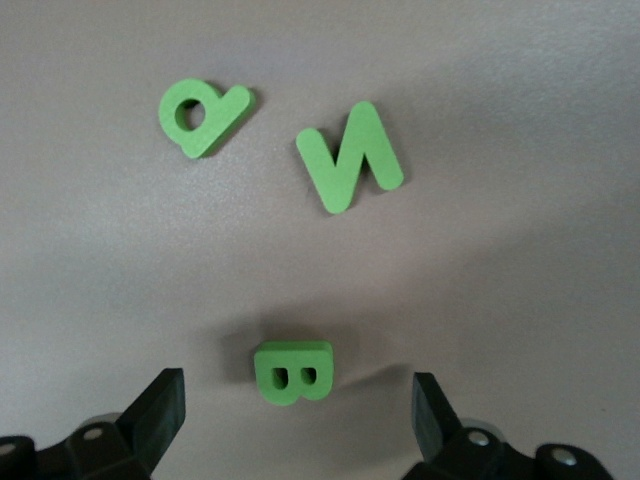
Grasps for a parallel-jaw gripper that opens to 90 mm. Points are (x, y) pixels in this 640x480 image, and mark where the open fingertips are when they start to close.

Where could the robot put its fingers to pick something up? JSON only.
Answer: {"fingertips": [[162, 59], [250, 156]]}

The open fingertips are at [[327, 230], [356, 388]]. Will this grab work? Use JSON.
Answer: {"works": false, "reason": "slips"}

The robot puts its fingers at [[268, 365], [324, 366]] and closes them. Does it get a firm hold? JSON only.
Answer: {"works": false, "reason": "too_narrow"}

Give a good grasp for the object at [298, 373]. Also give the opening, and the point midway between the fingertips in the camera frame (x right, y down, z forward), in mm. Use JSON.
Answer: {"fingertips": [[289, 316], [304, 418]], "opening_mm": 46, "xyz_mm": [-10, 51, 159]}

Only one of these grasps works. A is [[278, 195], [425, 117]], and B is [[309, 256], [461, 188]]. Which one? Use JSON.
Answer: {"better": "A", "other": "misses"}

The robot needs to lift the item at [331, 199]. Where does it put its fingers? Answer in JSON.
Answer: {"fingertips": [[285, 190], [418, 125]]}

